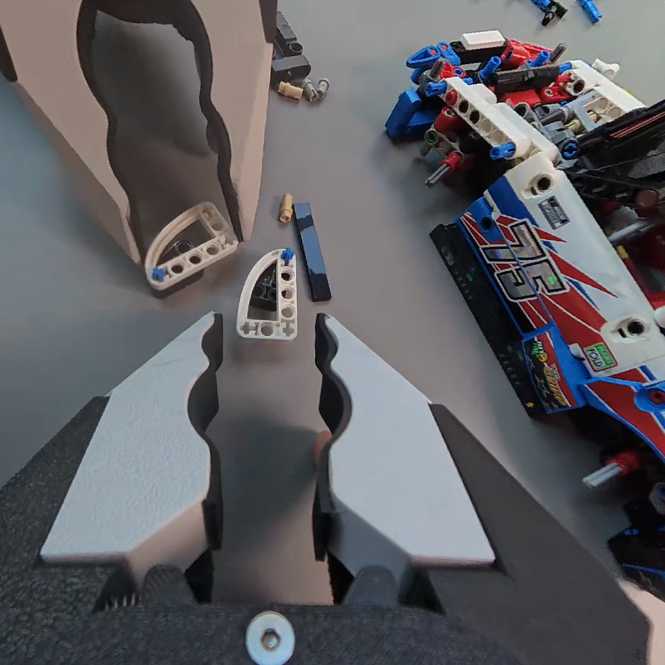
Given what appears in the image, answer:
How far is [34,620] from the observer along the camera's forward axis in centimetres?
4.7

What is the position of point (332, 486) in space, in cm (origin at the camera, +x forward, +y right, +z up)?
(7.3, -0.1, -2.8)

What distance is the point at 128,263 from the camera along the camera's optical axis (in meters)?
0.155

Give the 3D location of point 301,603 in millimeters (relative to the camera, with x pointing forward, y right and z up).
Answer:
(134, -12, -93)

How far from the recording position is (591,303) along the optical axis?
0.171 meters

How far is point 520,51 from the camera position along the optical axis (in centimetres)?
24.6

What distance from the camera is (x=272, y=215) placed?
7.29 inches

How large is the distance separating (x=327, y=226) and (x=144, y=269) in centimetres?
8.5

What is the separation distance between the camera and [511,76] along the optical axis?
0.215m

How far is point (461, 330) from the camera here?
0.197 meters

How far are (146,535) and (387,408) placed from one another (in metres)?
0.056

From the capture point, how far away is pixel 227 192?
0.150 metres

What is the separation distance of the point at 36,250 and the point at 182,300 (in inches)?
2.33

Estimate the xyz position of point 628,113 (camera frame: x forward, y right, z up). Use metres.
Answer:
(0.170, 0.104, 0.078)

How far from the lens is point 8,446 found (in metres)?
0.119
